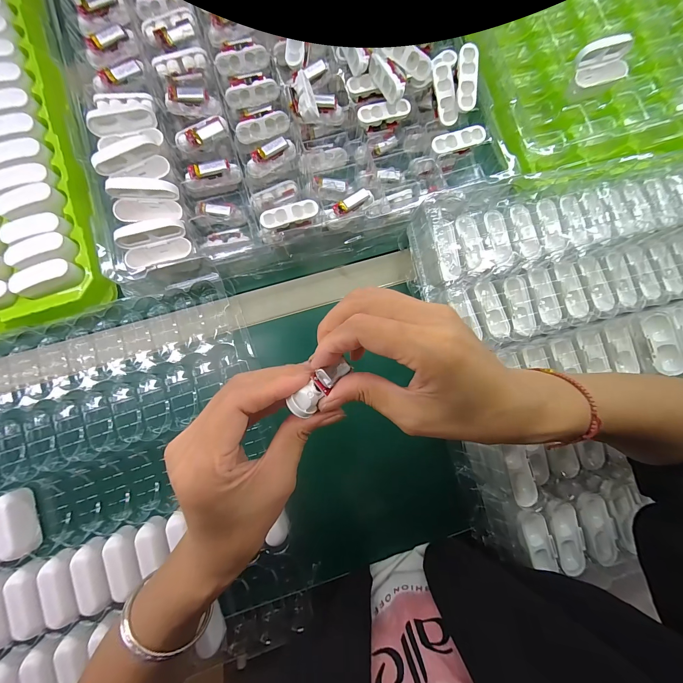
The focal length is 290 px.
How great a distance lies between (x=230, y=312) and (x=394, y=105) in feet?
1.01

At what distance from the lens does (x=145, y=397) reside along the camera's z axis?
0.34m

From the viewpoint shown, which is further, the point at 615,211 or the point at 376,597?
the point at 615,211

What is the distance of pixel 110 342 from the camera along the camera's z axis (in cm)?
33.7

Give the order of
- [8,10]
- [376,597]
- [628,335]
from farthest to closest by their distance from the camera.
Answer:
[8,10]
[628,335]
[376,597]

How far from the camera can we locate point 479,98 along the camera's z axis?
34.5cm

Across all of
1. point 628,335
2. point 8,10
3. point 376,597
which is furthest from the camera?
point 8,10

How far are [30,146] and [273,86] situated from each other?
282mm

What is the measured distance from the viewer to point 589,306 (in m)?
0.32

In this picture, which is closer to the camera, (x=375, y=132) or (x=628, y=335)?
(x=628, y=335)

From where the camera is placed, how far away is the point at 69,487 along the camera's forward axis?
1.054 ft

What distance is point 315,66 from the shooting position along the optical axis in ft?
1.12

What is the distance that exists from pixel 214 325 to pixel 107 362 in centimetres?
12.5

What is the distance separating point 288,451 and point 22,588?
344 millimetres

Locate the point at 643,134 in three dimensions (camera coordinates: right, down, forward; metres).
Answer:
(0.394, -0.269, 0.382)

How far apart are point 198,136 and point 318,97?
5.65 inches

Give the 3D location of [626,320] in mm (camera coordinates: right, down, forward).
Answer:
(305, -22, 314)

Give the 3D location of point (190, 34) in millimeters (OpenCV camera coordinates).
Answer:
(-176, -358, 343)

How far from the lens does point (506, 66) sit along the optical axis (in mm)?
361

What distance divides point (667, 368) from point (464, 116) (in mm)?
360

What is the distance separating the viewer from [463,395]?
5.69 inches

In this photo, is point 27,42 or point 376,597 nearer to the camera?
point 376,597

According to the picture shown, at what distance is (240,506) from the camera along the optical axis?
0.16 metres
